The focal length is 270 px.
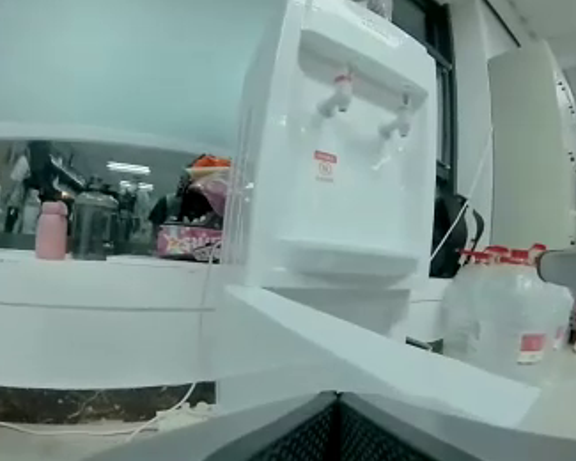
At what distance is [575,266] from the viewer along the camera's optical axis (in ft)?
0.390

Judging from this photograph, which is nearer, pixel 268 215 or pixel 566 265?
pixel 566 265

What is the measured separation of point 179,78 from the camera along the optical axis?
0.950 m

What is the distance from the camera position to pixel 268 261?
0.302m

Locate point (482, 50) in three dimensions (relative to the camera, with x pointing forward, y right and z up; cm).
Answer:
(134.0, 120.4, 124.0)

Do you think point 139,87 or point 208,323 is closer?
point 208,323

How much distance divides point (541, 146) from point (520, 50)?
0.670m

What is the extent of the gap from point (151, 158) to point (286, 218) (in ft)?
2.642

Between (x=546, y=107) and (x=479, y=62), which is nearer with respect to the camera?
(x=546, y=107)

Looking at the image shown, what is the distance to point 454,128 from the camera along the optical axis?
4.863 ft

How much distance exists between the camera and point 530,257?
2.159ft

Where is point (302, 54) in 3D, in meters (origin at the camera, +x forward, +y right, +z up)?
(0.348, 0.013, 0.246)

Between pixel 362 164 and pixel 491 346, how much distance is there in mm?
765

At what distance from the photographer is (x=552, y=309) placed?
59.8 centimetres

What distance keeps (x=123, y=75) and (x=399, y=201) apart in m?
1.037

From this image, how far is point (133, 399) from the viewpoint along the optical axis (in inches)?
21.18

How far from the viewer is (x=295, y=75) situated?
0.348 metres

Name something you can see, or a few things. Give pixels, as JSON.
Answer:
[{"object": "door", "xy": [383, 359]}]
